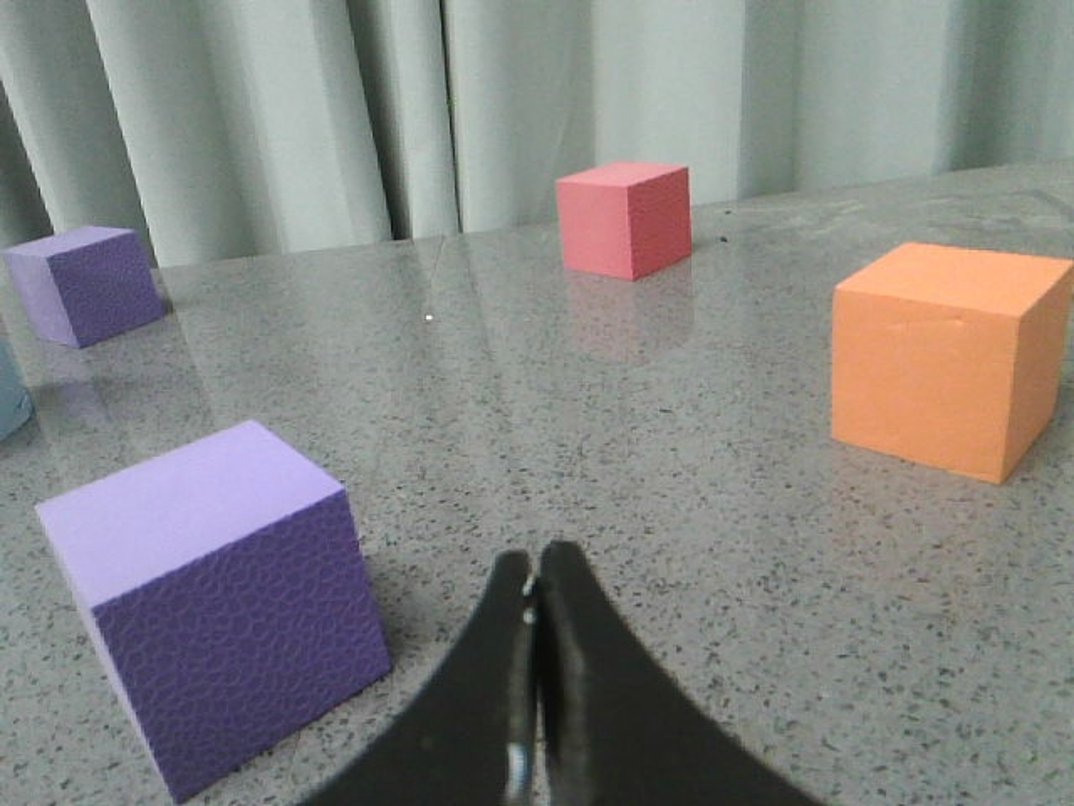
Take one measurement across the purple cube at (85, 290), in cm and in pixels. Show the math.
True span ~ 7.1 cm
Edge pixels: (67, 232), (101, 338)
Span in pixels = sqrt((101 - 67)**2 + (338 - 232)**2) = 111 px
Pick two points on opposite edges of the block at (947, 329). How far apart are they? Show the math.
True span ~ 8.0 cm
Edge pixels: (931, 464), (958, 249)
Span in pixels = sqrt((958 - 931)**2 + (464 - 249)**2) = 217 px
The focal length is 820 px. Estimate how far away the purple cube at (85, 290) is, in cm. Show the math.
Distance from the camera = focal length * true span / span in pixels = 820 * 7.1 / 111 = 52.5 cm
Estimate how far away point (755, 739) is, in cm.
19.8
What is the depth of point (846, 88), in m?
0.676
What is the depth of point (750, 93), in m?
0.652
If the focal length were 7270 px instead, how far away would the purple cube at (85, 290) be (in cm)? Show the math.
Distance from the camera = focal length * true span / span in pixels = 7270 * 7.1 / 111 = 465.0 cm
